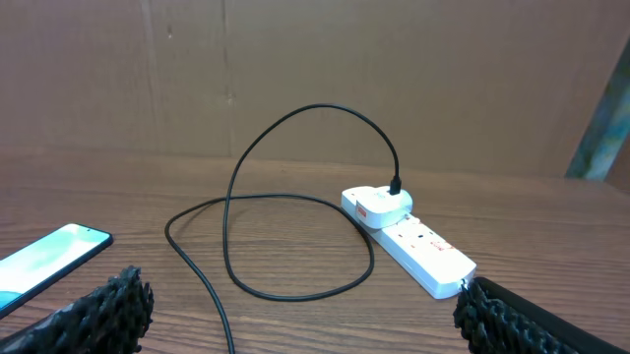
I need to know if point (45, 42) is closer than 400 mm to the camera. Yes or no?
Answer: No
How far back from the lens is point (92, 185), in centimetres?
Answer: 51.5 cm
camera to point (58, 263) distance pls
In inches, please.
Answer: 13.5 in
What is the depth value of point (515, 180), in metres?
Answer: 0.595 m
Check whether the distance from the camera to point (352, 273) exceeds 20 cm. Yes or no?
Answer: Yes
